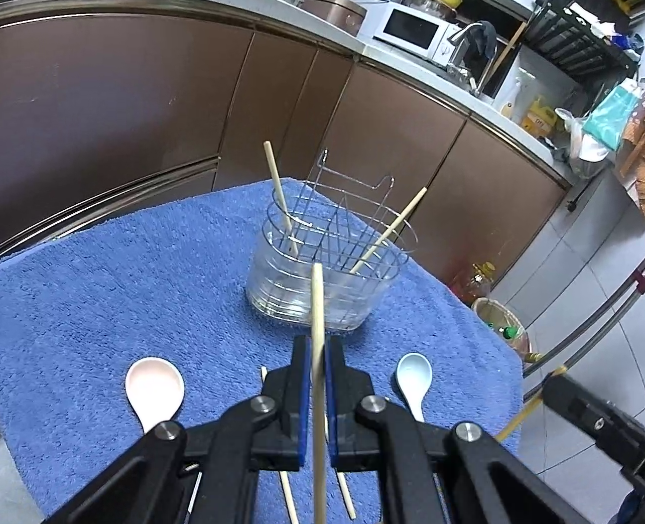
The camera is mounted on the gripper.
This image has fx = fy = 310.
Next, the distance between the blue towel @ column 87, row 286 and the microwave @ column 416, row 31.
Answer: approx. 1667 mm
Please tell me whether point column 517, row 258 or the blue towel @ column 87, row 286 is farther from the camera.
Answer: point column 517, row 258
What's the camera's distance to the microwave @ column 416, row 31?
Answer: approx. 1176 mm
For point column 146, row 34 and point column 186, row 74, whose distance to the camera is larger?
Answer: point column 186, row 74
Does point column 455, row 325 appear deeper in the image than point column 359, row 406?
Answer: yes
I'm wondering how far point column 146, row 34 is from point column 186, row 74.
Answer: approx. 127 mm
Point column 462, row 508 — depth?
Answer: approx. 47 mm
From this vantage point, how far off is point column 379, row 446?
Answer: approx. 66 mm
